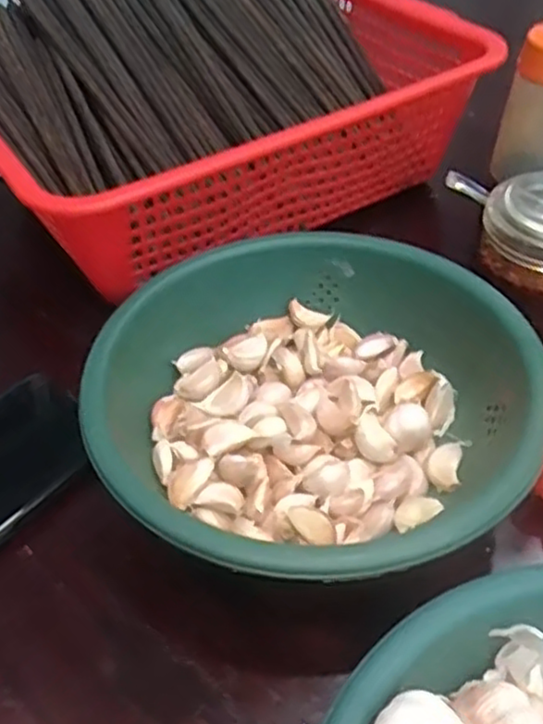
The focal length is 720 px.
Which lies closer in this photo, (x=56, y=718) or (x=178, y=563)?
(x=56, y=718)

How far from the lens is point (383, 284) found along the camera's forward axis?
437mm

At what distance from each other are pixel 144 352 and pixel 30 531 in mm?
115

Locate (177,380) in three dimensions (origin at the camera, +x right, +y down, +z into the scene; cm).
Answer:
(-5.5, 1.1, 42.3)

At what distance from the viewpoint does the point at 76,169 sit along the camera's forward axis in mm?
523

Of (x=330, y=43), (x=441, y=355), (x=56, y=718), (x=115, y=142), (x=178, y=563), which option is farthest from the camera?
(x=330, y=43)

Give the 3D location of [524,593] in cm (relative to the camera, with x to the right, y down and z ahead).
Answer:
(9.8, 9.0, 27.8)

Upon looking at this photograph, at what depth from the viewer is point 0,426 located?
1.419 ft

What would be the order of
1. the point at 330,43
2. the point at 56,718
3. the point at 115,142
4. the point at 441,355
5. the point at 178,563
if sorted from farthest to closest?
the point at 330,43 > the point at 115,142 > the point at 441,355 > the point at 178,563 > the point at 56,718

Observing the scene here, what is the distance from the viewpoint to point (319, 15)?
63.0 cm

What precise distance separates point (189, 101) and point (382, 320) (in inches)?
9.95

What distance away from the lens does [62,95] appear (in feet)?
1.764

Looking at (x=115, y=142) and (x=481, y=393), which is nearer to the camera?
(x=481, y=393)

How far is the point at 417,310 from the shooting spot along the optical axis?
428 mm

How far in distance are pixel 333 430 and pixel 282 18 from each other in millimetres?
408

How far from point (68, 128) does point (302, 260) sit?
217 mm

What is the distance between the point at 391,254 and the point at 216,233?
12.9 centimetres

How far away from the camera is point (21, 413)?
0.438 metres

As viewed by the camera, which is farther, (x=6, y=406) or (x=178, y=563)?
(x=6, y=406)

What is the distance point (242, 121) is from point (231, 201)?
5.29 inches

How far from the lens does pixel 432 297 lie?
1.369ft

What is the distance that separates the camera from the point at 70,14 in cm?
56.7

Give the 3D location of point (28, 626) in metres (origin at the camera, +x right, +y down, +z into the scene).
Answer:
(-0.122, 0.132, 0.357)
